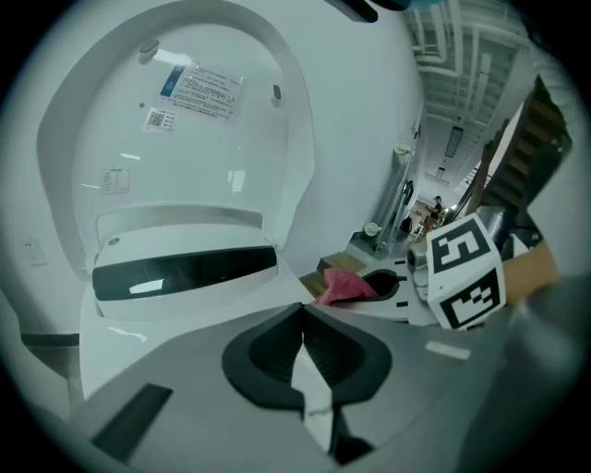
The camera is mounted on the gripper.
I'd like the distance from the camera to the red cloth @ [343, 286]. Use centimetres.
Approx. 15.9 centimeters
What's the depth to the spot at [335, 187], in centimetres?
Approx. 70.8 centimeters
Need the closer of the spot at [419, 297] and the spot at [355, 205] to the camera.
The spot at [419, 297]
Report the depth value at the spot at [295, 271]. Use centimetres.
Approx. 83.7 centimeters
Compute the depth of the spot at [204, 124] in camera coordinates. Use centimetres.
Approx. 17.5 centimeters
